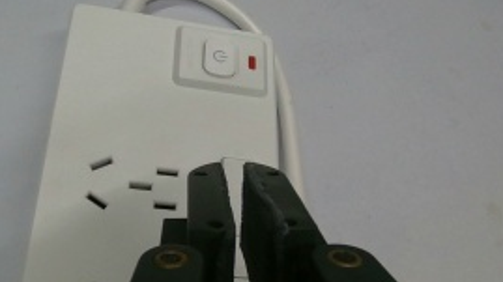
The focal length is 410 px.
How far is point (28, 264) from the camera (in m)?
0.127
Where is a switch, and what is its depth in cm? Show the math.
Pixel: (217, 49)
Endpoints: (204, 57), (234, 57)
Apparent size = 234 − 204 = 30 px
Physical size ≈ 1.2 cm
Distance = focal length × physical size ÷ apparent size = 410 × 1.2 ÷ 30 = 16.4 cm
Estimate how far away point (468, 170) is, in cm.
20.3
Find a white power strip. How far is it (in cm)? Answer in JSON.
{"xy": [165, 109], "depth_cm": 15.4}
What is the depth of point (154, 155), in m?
0.147
